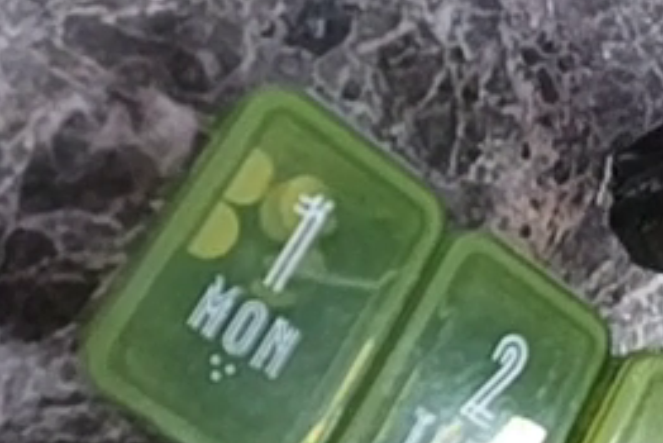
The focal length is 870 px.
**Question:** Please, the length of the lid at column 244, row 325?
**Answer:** about 39 mm

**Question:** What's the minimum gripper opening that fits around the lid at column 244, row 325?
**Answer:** about 27 mm

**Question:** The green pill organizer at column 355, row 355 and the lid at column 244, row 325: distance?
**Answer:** about 13 mm

